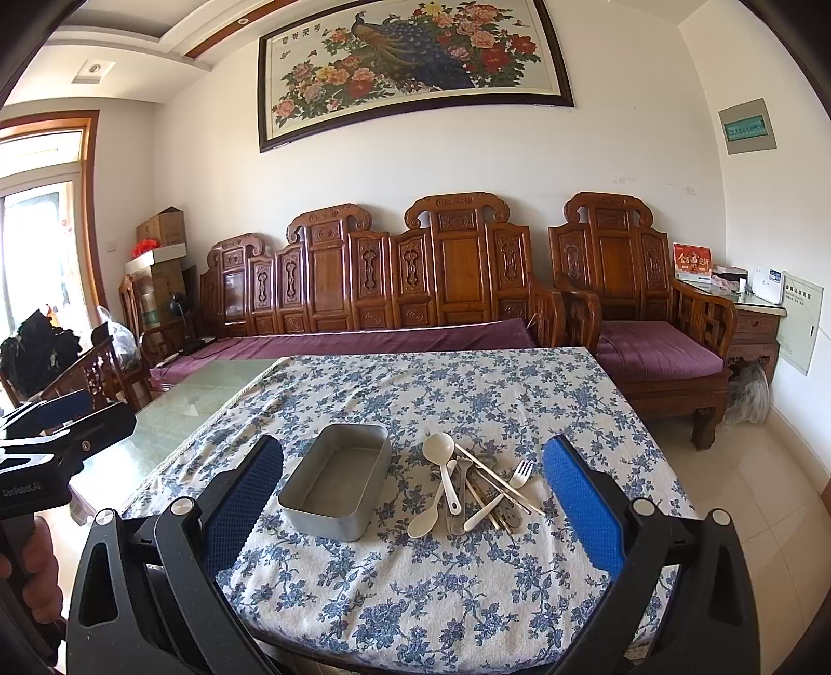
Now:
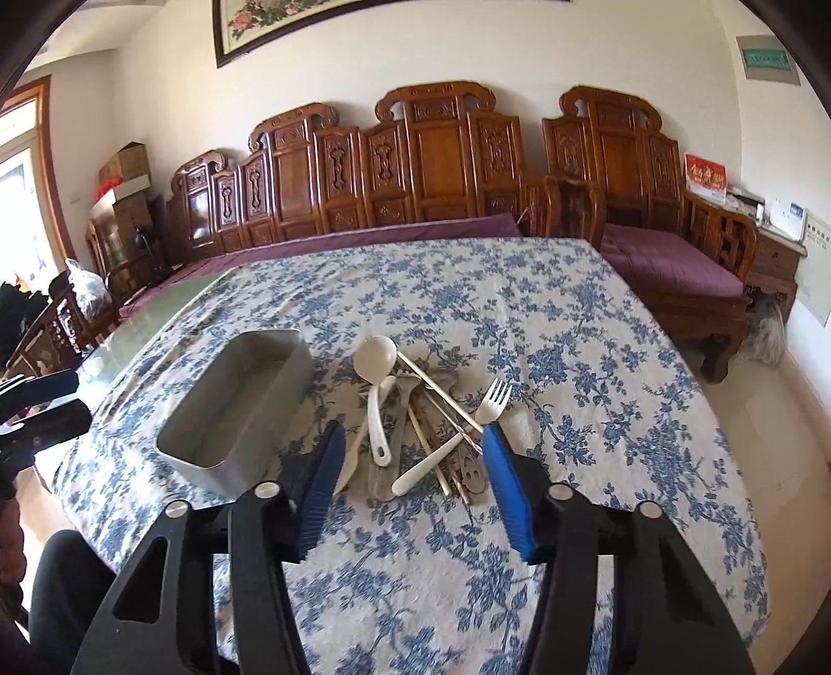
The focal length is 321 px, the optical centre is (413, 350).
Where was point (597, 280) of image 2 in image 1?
[591, 383]
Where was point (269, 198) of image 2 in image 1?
[303, 290]
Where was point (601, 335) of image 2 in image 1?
[592, 426]
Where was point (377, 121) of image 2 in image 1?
[406, 228]
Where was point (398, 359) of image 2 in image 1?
[455, 448]
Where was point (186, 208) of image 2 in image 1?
[221, 285]
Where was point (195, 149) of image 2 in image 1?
[232, 228]
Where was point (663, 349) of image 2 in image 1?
[637, 432]
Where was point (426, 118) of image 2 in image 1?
[449, 228]
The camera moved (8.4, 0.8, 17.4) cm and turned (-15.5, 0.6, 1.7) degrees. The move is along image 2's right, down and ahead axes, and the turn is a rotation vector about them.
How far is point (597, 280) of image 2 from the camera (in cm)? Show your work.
Match in image 1: (591, 383)
Lens distortion: too large to triangulate
Estimated depth ≈ 50.2 cm
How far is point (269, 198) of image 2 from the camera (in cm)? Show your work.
Match in image 1: (303, 290)
Lens distortion: too large to triangulate
Estimated depth ≈ 138.6 cm
